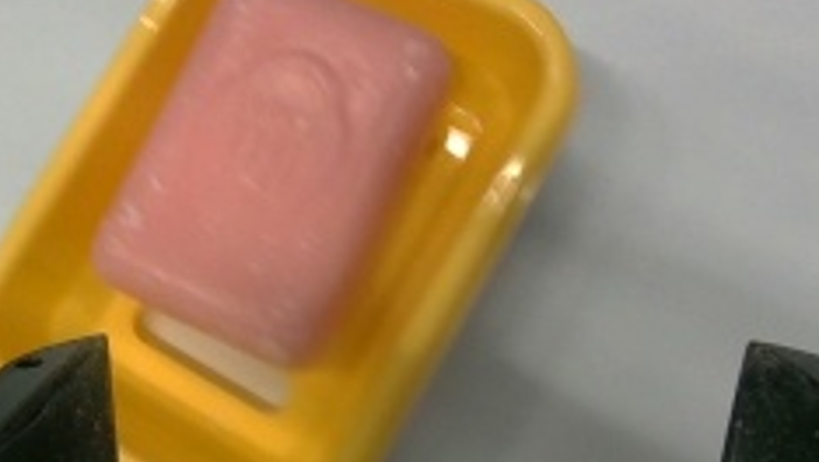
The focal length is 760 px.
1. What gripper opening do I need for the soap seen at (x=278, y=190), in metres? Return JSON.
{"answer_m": 0.053}
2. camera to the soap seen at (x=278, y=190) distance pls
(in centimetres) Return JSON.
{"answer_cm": 15.3}
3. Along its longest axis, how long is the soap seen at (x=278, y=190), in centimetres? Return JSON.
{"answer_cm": 8.8}
